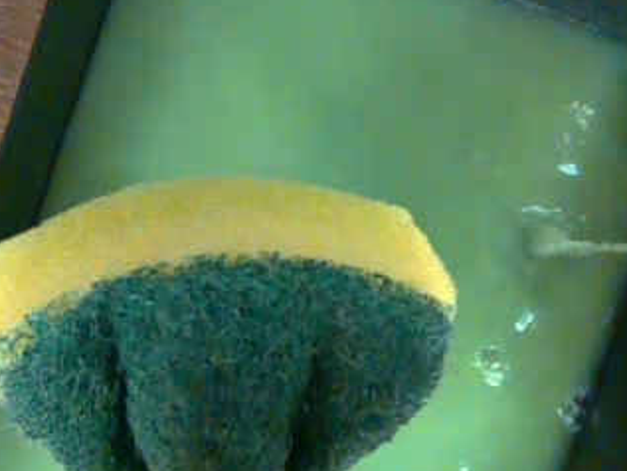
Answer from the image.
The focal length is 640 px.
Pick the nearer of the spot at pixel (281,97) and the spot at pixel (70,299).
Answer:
The spot at pixel (70,299).
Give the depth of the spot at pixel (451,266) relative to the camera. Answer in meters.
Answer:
0.197 m.
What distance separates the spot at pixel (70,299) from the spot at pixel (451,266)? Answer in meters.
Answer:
0.146 m.
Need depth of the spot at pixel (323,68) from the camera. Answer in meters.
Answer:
0.185 m.
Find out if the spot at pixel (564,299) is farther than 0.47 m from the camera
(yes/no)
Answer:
No.
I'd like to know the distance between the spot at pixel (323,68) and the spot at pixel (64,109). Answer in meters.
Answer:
0.072 m.
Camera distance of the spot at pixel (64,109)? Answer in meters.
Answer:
0.163 m.
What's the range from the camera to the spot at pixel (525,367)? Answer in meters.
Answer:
0.203 m.
